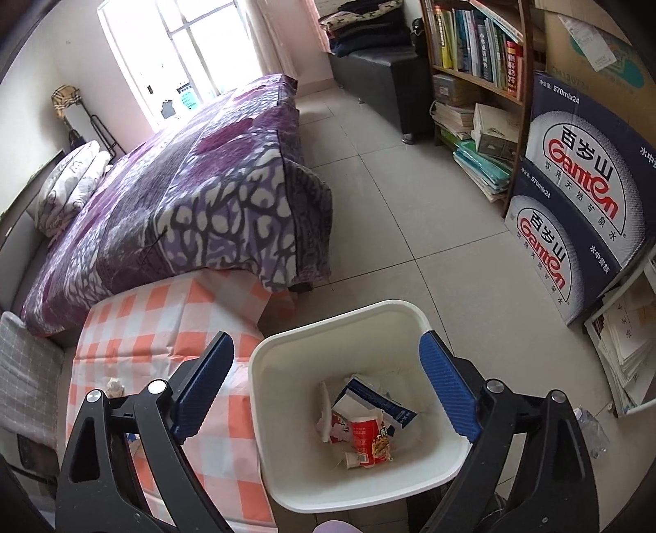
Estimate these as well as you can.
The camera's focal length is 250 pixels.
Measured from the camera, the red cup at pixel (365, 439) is thirty-four centimetres away.
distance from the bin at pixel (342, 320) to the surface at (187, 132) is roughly one hundred two centimetres
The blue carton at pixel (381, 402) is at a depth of forty-one centimetres.
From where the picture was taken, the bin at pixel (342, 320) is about thirty centimetres away.
